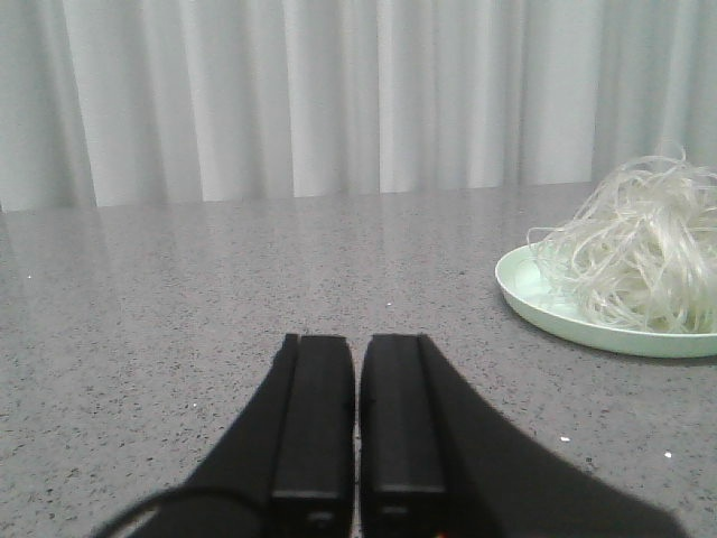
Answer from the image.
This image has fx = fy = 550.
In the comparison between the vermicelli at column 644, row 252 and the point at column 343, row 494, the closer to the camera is the point at column 343, row 494.
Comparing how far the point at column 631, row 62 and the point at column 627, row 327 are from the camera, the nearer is the point at column 627, row 327.
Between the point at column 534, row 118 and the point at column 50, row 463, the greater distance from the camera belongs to the point at column 534, row 118.
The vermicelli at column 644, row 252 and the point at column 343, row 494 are 31.9 cm apart.
